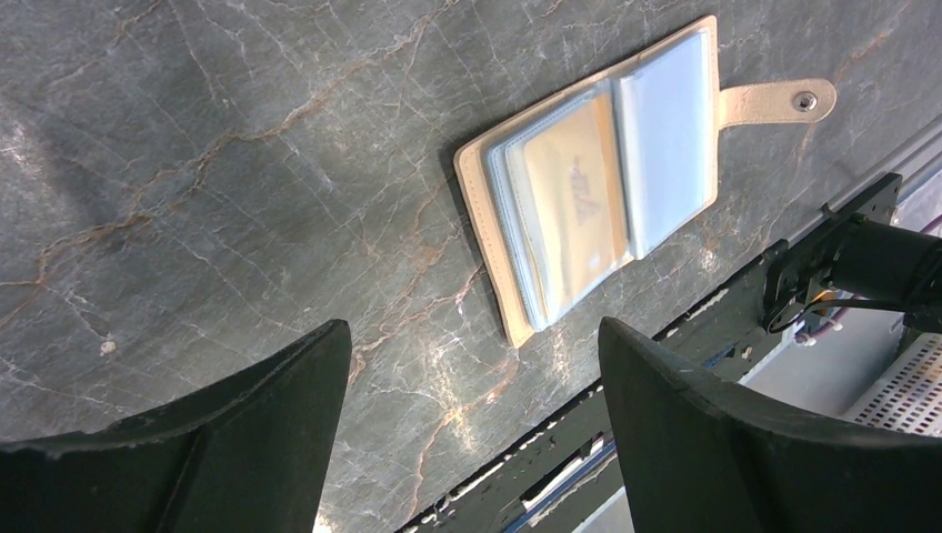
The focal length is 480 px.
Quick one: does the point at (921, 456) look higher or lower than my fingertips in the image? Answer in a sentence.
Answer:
The point at (921, 456) is lower in the image.
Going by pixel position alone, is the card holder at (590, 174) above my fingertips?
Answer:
Yes.
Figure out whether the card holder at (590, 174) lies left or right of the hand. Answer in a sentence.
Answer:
The card holder at (590, 174) is positioned to the gripper's right.
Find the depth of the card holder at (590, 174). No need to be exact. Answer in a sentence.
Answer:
As far as I can tell, the card holder at (590, 174) is 21 cm from the camera.
